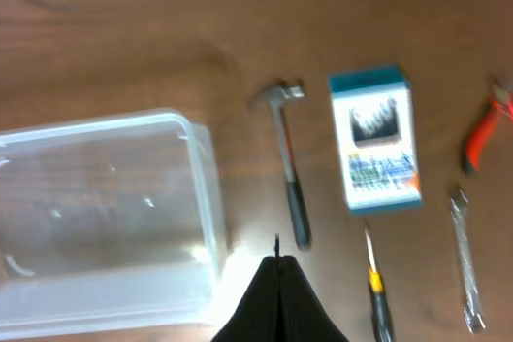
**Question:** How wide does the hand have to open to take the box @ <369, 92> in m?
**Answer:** 0.077 m

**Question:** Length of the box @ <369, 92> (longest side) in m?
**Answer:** 0.149 m

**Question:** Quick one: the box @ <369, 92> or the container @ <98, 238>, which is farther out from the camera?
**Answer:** The container

